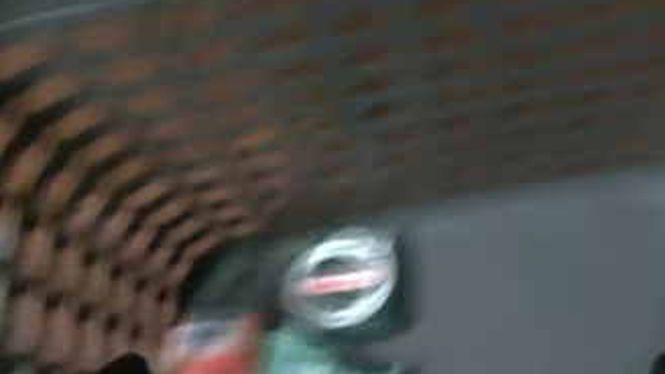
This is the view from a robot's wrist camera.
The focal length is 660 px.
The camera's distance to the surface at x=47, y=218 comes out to 13.2 inches.
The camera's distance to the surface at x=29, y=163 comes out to 12.4 inches.
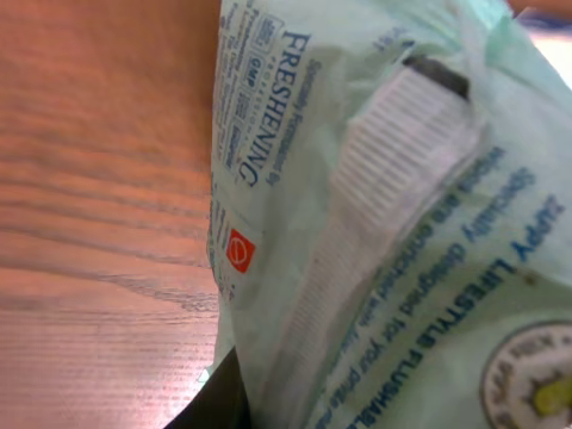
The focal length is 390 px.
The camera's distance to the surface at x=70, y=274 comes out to 7.3 inches.
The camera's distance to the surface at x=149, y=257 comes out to 7.5 inches.
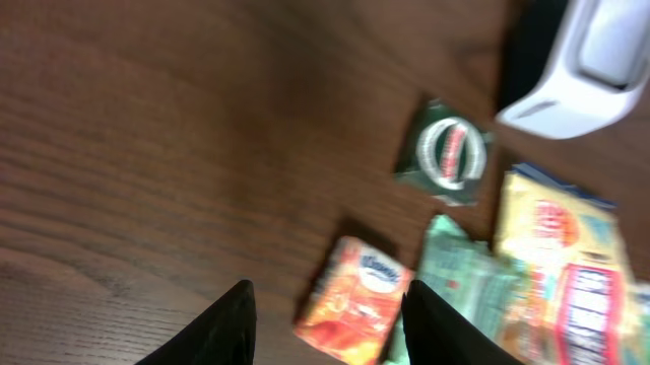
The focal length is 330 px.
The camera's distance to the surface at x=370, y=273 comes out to 8.4 inches.
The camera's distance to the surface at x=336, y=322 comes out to 8.2 inches.
